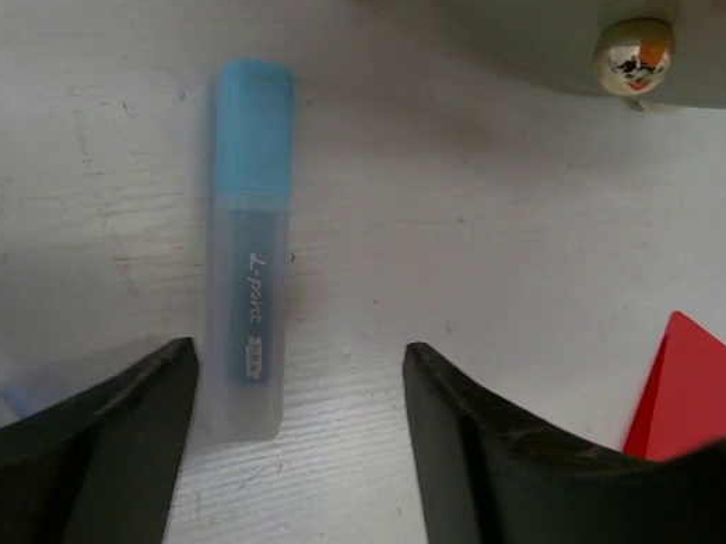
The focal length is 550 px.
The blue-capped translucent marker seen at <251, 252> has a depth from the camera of 7 inches.
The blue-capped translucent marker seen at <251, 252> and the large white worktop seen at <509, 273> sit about 4 inches from each other.
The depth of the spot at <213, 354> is 7 inches.
